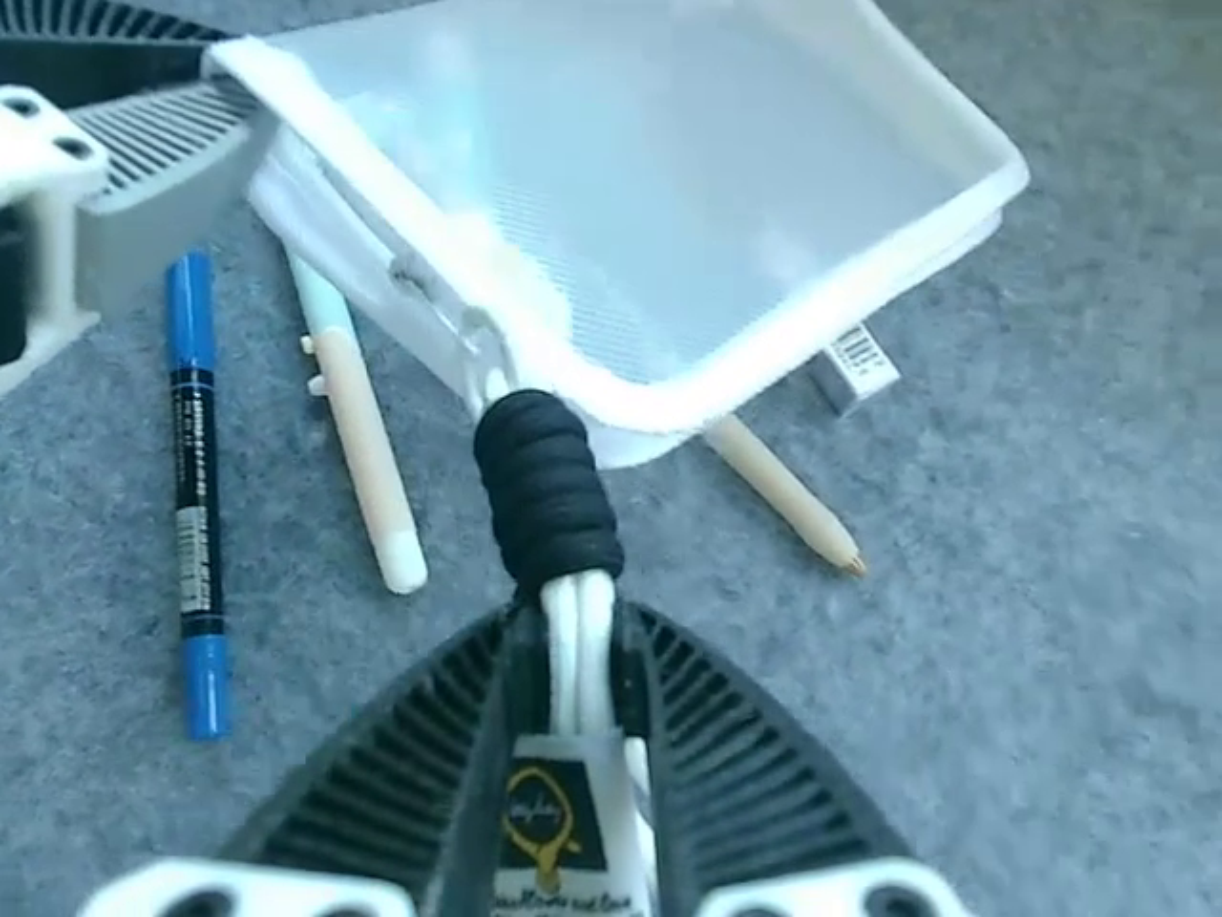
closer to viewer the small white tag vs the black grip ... black grip
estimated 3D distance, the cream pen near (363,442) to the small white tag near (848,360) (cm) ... 14.1
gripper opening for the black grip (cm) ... 1.7
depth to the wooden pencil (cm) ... 24.5
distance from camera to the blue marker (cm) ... 22.8
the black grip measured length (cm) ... 3.0
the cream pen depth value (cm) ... 23.8
